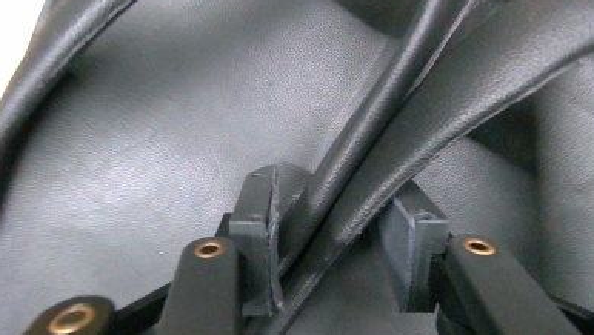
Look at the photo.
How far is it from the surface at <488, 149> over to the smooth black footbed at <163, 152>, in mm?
133
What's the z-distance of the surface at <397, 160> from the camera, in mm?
83
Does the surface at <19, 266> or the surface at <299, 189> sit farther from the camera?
surface at <19, 266>
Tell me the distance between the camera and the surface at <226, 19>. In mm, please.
141
